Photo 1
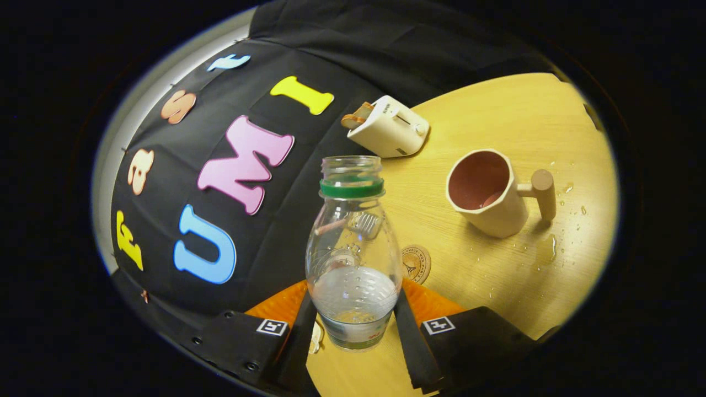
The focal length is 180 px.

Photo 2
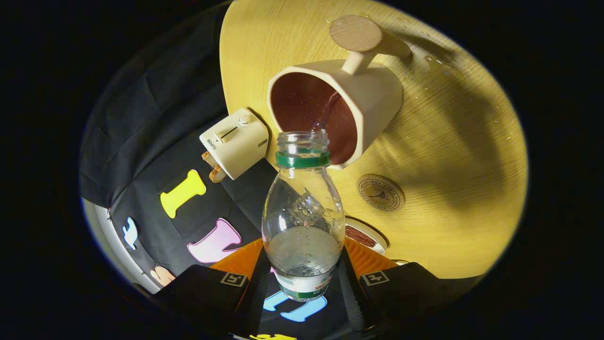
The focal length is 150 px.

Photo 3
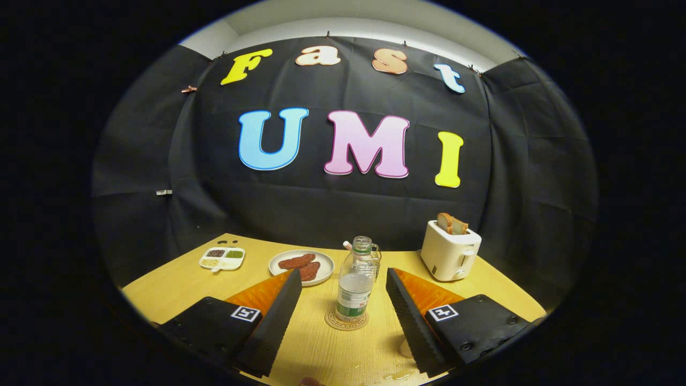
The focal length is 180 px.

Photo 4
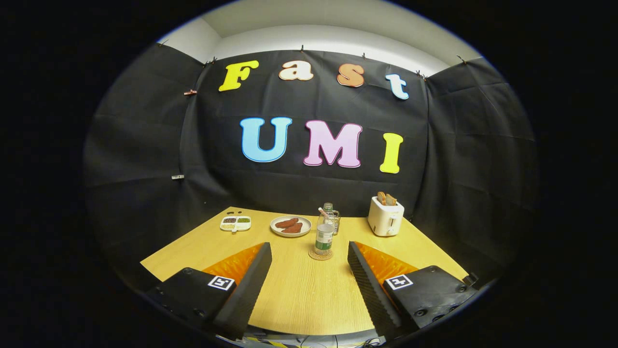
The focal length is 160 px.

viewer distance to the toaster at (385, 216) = 620 millimetres
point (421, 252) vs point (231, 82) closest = point (421, 252)
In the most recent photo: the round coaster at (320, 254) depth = 499 millimetres
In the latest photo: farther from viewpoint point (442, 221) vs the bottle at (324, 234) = point (442, 221)
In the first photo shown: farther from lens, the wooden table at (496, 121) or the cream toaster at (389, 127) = the cream toaster
